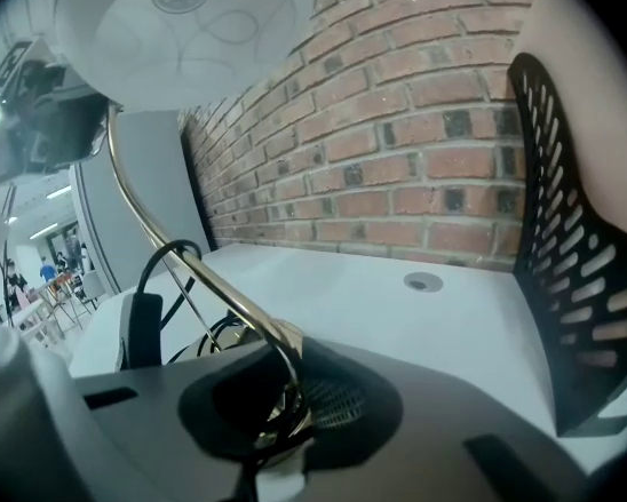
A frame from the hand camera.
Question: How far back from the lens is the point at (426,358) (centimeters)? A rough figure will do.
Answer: I'd say 13 cm.

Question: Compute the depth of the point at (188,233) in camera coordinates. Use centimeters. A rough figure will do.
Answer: The camera is 72 cm from the point at (188,233).

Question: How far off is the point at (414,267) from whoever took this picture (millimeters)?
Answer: It's roughly 285 mm from the lens.

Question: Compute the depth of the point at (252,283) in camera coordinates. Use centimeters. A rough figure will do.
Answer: It's about 34 cm away.

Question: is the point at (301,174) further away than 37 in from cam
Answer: Nope.

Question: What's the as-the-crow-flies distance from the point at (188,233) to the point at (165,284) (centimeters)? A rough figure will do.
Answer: It comes to 40 cm.

